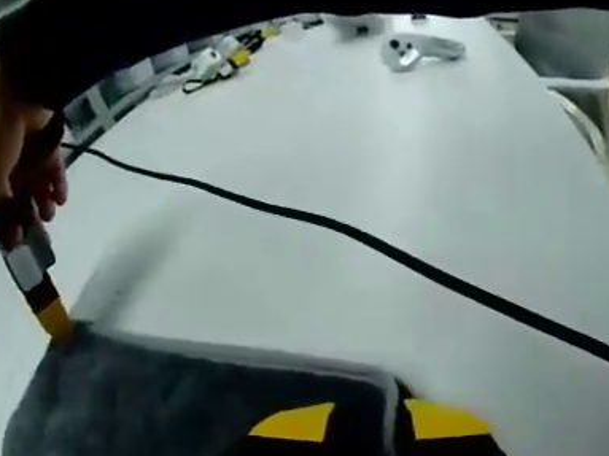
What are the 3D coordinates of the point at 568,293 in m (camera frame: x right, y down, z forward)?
(0.142, 0.034, 0.141)

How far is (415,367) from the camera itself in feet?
0.484

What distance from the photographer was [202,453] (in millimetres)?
130

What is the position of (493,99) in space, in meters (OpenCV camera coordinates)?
(0.209, -0.155, 0.326)

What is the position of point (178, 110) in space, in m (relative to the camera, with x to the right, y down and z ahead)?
(-0.303, -0.276, 0.726)

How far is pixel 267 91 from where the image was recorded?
1.867 feet

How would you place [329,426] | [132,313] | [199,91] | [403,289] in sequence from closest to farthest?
1. [329,426]
2. [403,289]
3. [132,313]
4. [199,91]

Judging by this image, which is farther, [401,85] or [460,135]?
[401,85]

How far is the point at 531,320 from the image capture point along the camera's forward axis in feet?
0.460

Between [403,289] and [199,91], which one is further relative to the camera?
[199,91]

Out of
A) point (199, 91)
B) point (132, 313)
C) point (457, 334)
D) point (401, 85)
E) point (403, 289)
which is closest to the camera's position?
point (457, 334)

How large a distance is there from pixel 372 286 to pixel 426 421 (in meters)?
0.112

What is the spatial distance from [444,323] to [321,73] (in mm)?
515

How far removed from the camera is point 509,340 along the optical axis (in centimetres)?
13.8

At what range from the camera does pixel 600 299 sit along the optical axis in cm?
12.9

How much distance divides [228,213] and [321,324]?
0.158m

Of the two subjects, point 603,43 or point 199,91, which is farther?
point 199,91

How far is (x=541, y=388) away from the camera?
11.4cm

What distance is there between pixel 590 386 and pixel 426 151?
22.9 centimetres

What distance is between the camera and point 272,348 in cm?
18.4

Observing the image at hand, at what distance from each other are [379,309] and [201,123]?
50.6cm

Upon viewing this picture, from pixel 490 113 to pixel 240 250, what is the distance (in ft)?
0.918

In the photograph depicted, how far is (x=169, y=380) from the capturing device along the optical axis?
0.168m
